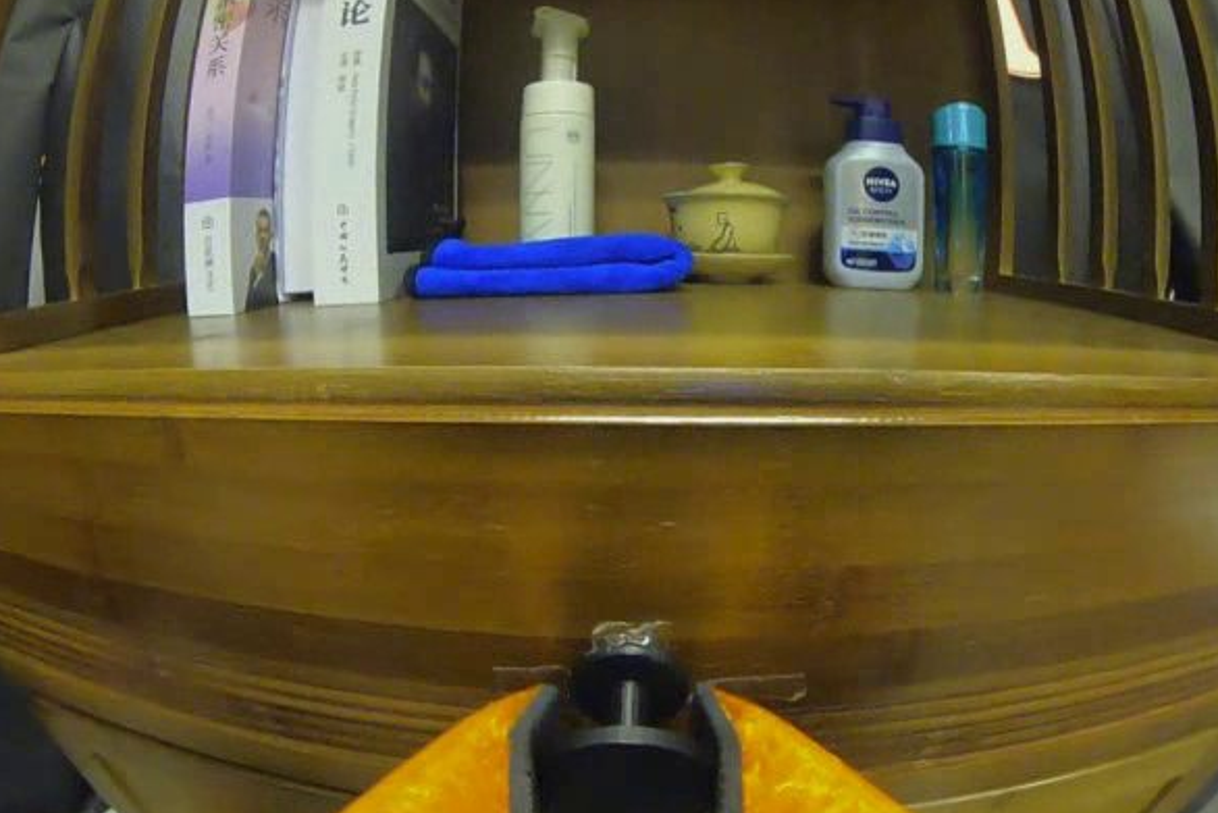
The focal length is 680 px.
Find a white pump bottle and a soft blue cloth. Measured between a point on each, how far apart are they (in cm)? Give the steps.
White pump bottle: pixel (555, 136), depth: about 34.5 cm
Soft blue cloth: pixel (630, 260), depth: about 32.4 cm
Difference in the image plane: about 10.2 cm
Depth difference = 34.5 - 32.4 = 2.1 cm
Distance = sqrt(difference in the image plane^2 + depth difference^2) = sqrt(10.2^2 + 2.1^2) = 10.4 cm
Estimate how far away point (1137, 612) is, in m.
0.15
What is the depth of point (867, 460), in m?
0.14
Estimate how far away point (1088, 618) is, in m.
0.15
